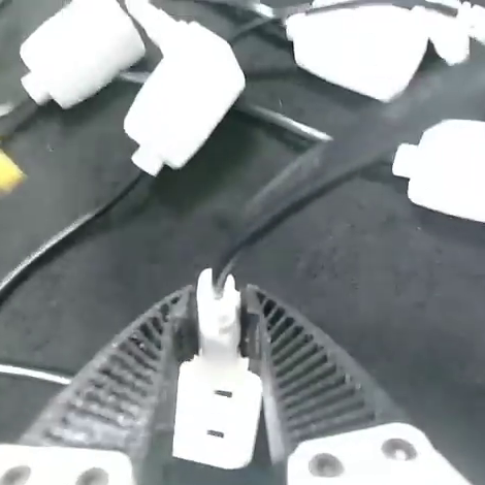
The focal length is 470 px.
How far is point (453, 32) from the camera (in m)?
0.190
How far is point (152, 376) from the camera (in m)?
0.095
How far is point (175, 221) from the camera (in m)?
0.200
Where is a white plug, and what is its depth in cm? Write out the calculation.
Location: (196, 82)
Opposite edges: (183, 165), (186, 22)
Span in pixels = √((186 - 183)² + (165 - 22)²) = 143 px
Actual span ≈ 5.7 cm
Distance from the camera = focal length × actual span / span in pixels = 470 × 5.7 / 143 = 18.7 cm
